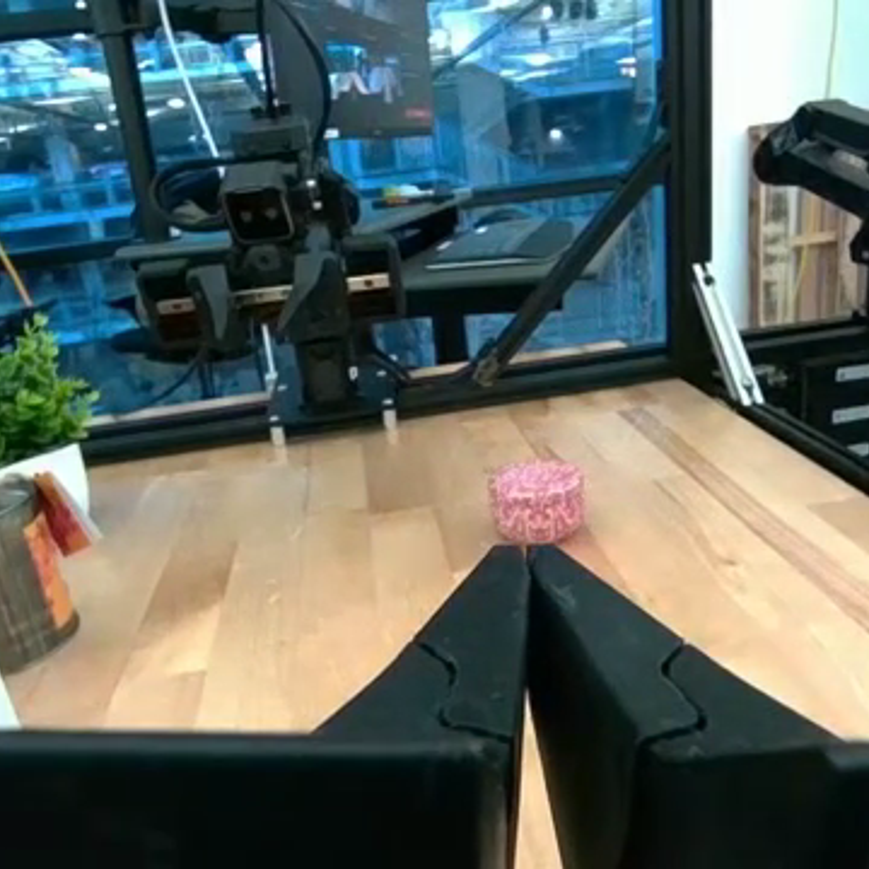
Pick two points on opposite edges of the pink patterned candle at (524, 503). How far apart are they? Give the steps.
True size ≈ 5.9 cm
Edges: (491, 503), (582, 503)
Apparent size = 582 - 491 = 91 px
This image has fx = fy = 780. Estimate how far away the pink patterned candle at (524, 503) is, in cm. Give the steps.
Distance = focal length × true size / apparent size = 780 × 5.9 / 91 = 50.6 cm
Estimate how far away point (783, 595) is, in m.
0.43
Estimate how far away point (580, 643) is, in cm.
7.5
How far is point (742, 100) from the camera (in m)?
3.31
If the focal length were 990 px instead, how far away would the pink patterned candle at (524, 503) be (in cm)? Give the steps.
Distance = focal length × true size / apparent size = 990 × 5.9 / 91 = 64.2 cm
